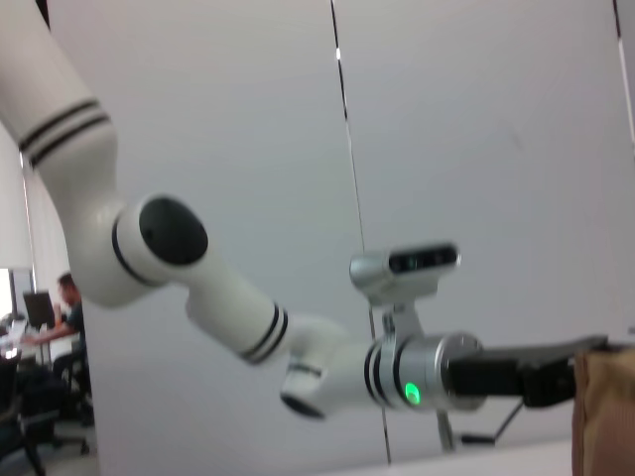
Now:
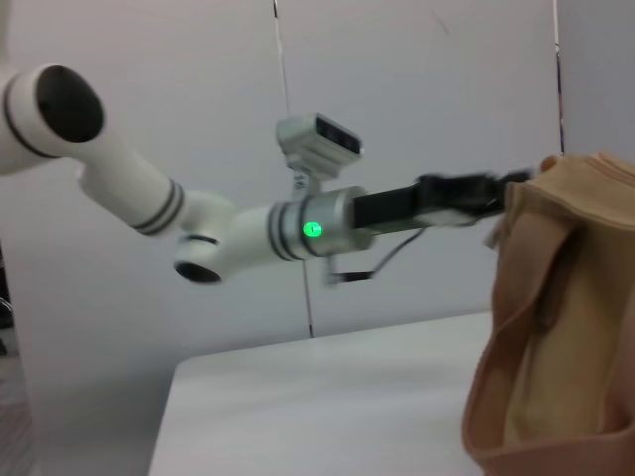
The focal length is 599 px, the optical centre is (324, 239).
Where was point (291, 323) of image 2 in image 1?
[368, 448]
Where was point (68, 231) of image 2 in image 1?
[153, 348]
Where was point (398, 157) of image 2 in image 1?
[477, 273]
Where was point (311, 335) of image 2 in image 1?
[389, 461]
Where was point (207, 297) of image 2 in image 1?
[283, 416]
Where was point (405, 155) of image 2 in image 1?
[484, 271]
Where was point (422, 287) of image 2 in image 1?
[508, 411]
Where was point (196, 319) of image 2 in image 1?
[271, 440]
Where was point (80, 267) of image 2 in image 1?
[162, 384]
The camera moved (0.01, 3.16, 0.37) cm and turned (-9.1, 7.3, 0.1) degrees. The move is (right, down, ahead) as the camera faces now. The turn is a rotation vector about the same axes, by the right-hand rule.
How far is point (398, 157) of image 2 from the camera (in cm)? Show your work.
In image 1: (477, 273)
Lens distortion: small
Corrected for the turn = (477, 273) rotated by (9.1, -7.3, -0.1) degrees = (398, 178)
Disparity in y = 178 - 157 = 21 px
Pixels from centre = 178 - 239 = -61 px
Depth = (focal length · move down - pixels from centre · move ahead) / disparity = (599 · 3.16 - (-61) · 0.37) / 21 = (1892.84 - (-22.57)) / 21 = 1915.41 / 21 = 91.2 cm
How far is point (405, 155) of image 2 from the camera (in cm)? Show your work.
In image 1: (484, 271)
Lens distortion: small
Corrected for the turn = (484, 271) rotated by (9.1, -7.3, -0.1) degrees = (405, 176)
Disparity in y = 176 - 155 = 21 px
Pixels from centre = 176 - 239 = -63 px
Depth = (focal length · move down - pixels from centre · move ahead) / disparity = (599 · 3.16 - (-63) · 0.37) / 21 = (1892.84 - (-23.31)) / 21 = 1916.15 / 21 = 91.2 cm
